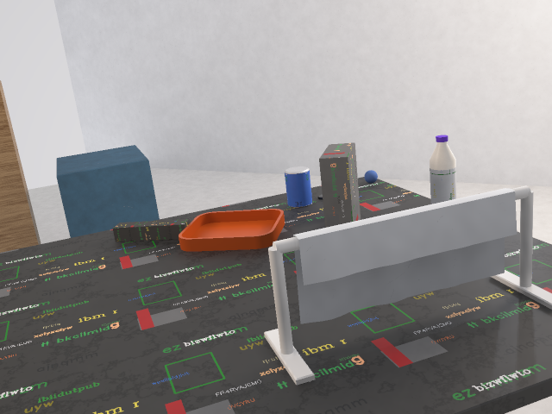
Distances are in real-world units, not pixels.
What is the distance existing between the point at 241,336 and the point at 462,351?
14.57 inches

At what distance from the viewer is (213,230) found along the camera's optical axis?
1.581 meters

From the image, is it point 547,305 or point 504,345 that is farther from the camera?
point 547,305

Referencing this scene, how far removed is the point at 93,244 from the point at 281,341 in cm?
85.9

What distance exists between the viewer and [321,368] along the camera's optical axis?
89.0 centimetres

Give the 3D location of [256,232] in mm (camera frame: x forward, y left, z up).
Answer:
(1527, 51, -67)

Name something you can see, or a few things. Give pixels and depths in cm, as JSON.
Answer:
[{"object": "can", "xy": [298, 187], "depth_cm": 168.0}, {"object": "box", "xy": [149, 230], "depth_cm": 156.1}, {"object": "tray", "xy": [233, 228], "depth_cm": 158.4}]

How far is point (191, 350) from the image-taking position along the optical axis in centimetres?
98.6

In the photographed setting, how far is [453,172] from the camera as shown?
1474mm

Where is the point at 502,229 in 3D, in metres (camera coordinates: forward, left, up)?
(0.983, -0.386, -0.039)

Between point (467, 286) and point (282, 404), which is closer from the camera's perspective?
point (282, 404)

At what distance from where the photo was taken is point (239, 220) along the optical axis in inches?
64.33

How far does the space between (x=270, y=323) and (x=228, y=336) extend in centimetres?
8.1

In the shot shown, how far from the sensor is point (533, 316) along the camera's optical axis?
3.176 ft

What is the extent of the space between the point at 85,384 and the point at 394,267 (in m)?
0.537

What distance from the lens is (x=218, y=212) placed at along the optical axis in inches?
64.51

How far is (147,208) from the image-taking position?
9.262ft

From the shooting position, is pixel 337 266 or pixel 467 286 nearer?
pixel 337 266
